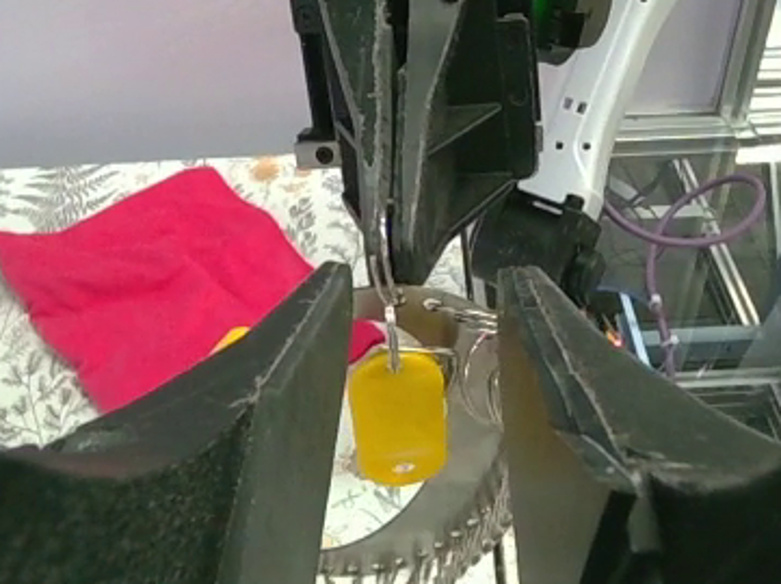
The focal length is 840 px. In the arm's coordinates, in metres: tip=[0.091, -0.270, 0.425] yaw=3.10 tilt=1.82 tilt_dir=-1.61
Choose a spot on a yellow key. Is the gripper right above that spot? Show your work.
Yellow key: at (399, 405)
Going straight down, the gripper lands: below the picture
Gap right in the picture ≈ -0.006 m
Gap up in the picture ≈ 0.010 m
Picture right, in the arm's axes = (cos(yaw), sin(yaw)) = (cos(3.10), sin(3.10)) = (-0.999, 0.042)
Picture up, in the arm's axes = (-sin(yaw), cos(yaw)) = (-0.042, -0.999)
Move = gap right × picture right + gap up × picture up = -0.006 × (-0.999, 0.042) + 0.010 × (-0.042, -0.999) = (0.006, -0.010) m
Goal = tip + move = (0.091, -0.270) + (0.006, -0.010) = (0.097, -0.280) m
Distance to move = √(0.006² + (-0.010)²) = 0.012 m
Lined up (within 0.02 m)? 0.012 < 0.02, so yes
